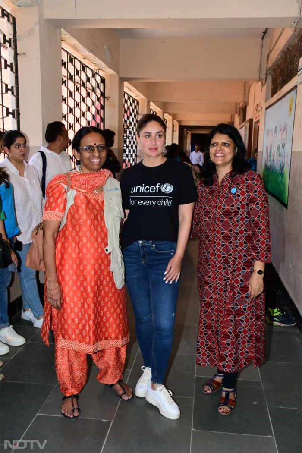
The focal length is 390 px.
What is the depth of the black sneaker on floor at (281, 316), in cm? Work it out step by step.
Edge pixels: (265, 317), (296, 321)
Real size ≈ 25.6 cm
Size in the image = √((296 − 265)² + (321 − 317)²) = 31 px
Depth = focal length × real size ÷ size in the image = 390 × 25.6 ÷ 31 = 322.1 cm
